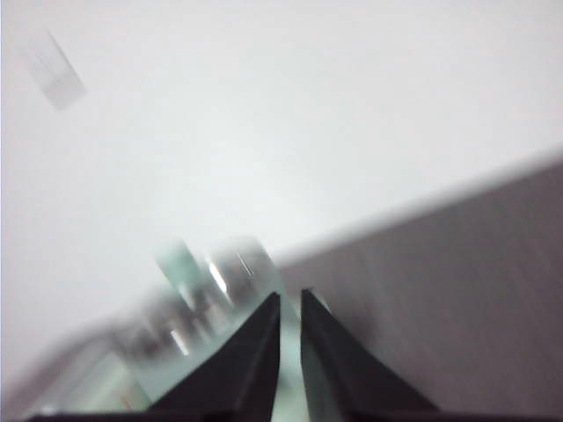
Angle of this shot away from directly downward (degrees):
79
